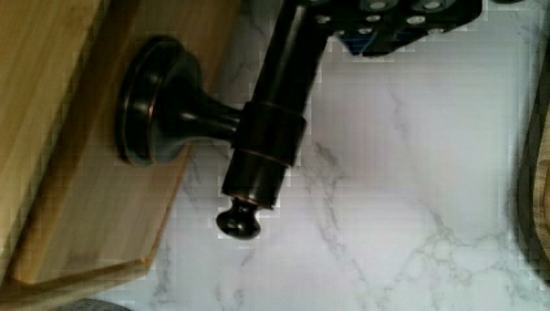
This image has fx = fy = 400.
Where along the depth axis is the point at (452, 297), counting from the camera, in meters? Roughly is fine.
0.22 m

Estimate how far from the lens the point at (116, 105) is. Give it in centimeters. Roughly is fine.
13 cm

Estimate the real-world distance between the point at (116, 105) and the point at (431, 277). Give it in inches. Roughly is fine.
7 in

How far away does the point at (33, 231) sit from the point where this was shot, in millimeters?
114 mm

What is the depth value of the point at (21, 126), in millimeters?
110 mm

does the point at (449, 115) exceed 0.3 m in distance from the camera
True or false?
false

